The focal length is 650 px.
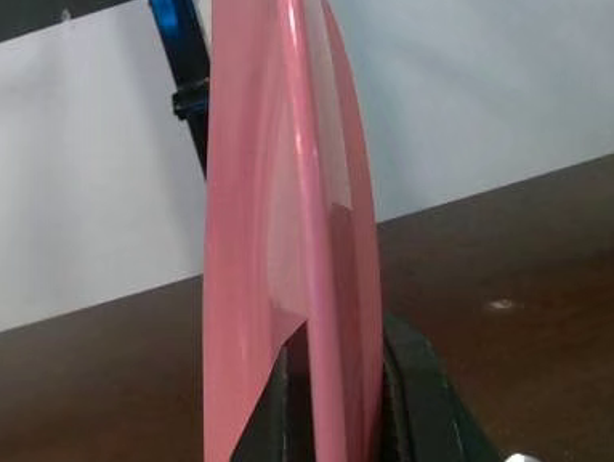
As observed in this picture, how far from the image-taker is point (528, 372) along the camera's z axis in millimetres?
399

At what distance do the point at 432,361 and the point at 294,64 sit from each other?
0.141 feet

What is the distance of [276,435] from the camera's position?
75 mm

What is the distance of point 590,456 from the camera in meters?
0.32

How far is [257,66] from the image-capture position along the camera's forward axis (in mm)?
162

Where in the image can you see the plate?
(292, 273)

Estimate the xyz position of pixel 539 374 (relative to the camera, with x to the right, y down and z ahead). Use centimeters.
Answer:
(13.9, 8.6, 39.5)

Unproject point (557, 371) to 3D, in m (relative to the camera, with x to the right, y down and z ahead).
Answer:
(0.148, 0.084, 0.392)

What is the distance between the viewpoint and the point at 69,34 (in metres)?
0.84

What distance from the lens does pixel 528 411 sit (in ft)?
1.20

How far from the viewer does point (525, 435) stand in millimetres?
347

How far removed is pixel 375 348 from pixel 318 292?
19 millimetres

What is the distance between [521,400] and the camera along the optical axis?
37.6 cm

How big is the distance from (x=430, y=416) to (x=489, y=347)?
377 mm
